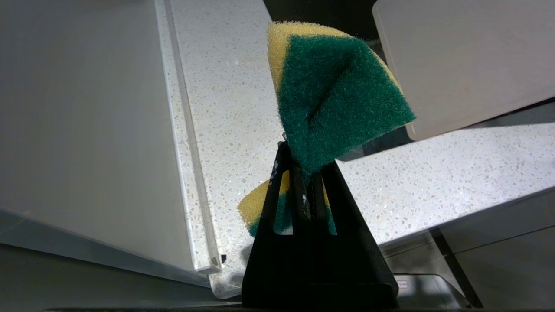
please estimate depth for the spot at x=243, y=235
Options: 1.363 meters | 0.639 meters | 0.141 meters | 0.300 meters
0.300 meters
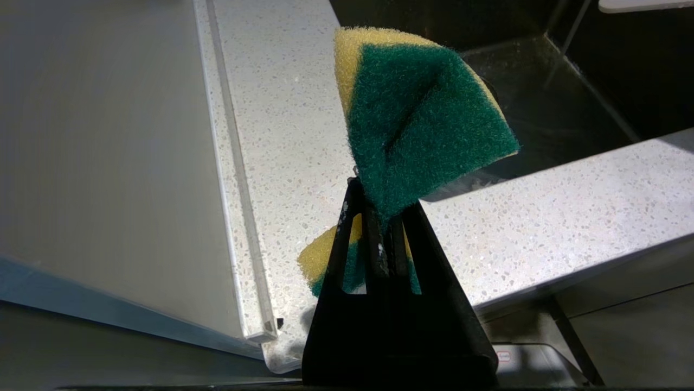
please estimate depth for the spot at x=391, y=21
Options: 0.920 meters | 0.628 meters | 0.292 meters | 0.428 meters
0.628 meters
